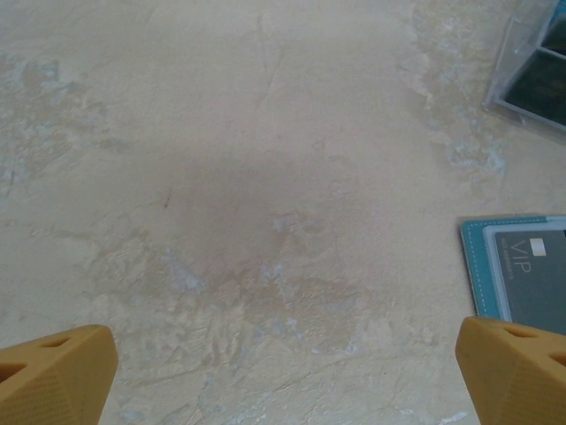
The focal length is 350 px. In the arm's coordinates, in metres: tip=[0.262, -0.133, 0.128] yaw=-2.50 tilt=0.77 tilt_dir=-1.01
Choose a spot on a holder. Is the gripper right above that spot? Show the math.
Holder: at (478, 266)
Going straight down, the gripper lands at: (265, 329)
Error right in the picture ≈ 0.130 m
Error up in the picture ≈ 0.037 m
Picture right, in the arm's axes = (cos(yaw), sin(yaw)) = (cos(-2.50), sin(-2.50)) = (-0.801, -0.598)
Picture up, in the arm's axes = (-sin(yaw), cos(yaw)) = (0.598, -0.801)
Move = error right × picture right + error up × picture up = 0.130 × (-0.801, -0.598) + 0.037 × (0.598, -0.801) = (-0.082, -0.107) m
Goal = tip + move = (0.262, -0.133) + (-0.082, -0.107) = (0.180, -0.240) m
Length of the move = √((-0.082)² + (-0.107)²) = 0.135 m
Lined up (within 0.02 m)? 0.135 ≥ 0.02, so no
